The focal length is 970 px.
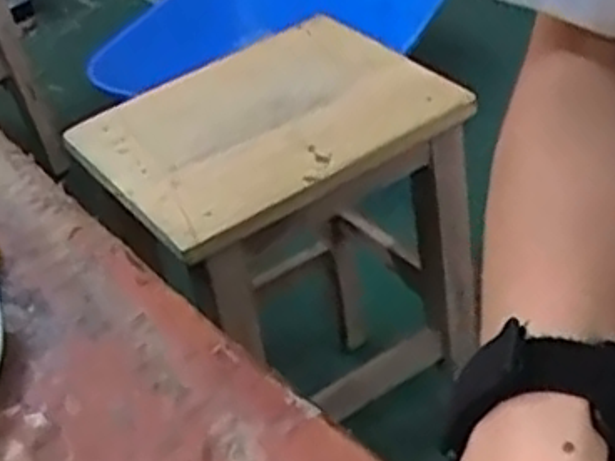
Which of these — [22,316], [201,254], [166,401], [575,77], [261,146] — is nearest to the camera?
[575,77]

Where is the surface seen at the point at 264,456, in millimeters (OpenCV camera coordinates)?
(-17, 88, 375)

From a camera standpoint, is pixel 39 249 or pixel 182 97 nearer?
pixel 39 249

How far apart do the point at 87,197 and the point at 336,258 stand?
1.992 ft

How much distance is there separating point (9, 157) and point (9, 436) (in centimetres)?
21.3

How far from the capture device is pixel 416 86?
3.047 feet

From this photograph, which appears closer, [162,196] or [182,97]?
[162,196]

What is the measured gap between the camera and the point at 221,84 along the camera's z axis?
0.987m

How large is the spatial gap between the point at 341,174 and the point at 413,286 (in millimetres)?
325

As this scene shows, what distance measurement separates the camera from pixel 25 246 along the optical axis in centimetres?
48.3

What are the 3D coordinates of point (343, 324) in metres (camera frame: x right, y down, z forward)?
(0.050, 0.132, 1.362)

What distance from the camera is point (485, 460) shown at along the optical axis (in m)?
0.285

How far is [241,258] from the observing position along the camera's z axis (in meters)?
0.828

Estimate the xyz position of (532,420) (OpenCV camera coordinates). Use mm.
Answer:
(64, 54, 281)

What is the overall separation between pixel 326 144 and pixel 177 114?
171mm

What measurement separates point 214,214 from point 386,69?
0.253 m

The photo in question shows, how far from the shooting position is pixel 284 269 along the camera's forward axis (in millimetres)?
1204

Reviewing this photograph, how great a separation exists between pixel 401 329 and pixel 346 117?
41.3cm

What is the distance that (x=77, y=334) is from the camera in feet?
1.436

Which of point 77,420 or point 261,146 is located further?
point 261,146

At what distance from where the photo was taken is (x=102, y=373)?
0.417m

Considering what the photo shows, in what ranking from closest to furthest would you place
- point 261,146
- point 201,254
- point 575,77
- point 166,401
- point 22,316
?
point 575,77 < point 166,401 < point 22,316 < point 201,254 < point 261,146

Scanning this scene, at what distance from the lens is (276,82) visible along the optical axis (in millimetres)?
981
